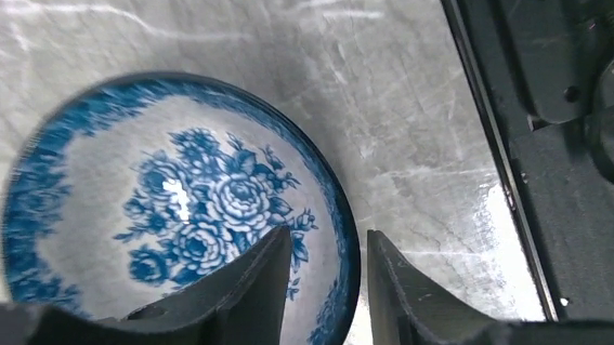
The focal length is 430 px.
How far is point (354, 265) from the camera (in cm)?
13.0
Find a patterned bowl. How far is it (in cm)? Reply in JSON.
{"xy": [153, 180], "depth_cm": 17.2}
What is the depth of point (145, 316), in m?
0.072
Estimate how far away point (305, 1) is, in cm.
17.3
